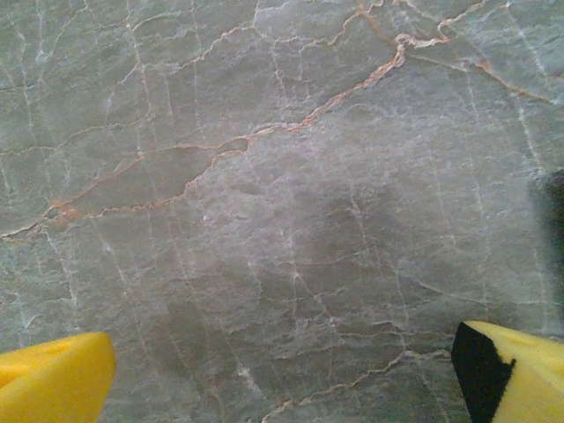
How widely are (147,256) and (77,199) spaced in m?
0.033

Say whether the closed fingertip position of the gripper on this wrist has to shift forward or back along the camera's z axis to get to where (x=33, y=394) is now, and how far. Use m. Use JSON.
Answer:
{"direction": "back", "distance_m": 0.027}

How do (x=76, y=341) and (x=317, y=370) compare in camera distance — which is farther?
(x=317, y=370)

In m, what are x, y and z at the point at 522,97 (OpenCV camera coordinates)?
(0.068, -0.032, 0.095)

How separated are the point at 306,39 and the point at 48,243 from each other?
0.367ft

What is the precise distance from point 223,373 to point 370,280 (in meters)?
0.055

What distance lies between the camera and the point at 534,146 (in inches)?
3.71

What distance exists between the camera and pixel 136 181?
0.116 meters

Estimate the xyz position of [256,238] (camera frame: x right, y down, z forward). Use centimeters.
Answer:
(-0.7, 0.8, 10.8)

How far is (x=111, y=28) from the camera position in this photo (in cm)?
11.9

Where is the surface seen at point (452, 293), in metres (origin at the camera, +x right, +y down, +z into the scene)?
(0.049, 0.023, 0.097)

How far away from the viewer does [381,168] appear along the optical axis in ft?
0.334

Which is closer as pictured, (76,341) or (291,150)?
(76,341)

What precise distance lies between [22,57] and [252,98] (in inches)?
3.51

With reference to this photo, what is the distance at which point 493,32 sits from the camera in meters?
0.097

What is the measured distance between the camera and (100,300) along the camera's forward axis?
118 mm

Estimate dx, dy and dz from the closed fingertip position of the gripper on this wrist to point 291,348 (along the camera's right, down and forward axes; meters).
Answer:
(0.003, 0.007, 0.012)

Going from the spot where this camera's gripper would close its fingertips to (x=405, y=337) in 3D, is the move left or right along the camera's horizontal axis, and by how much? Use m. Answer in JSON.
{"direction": "right", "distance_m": 0.036}

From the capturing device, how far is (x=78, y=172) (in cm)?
12.0

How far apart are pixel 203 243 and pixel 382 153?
0.062 meters

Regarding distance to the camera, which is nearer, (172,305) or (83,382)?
(83,382)

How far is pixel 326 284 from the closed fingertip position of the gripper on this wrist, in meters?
0.021

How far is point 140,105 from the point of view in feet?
0.382

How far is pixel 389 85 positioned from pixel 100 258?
109 mm

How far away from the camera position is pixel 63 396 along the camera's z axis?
0.247ft
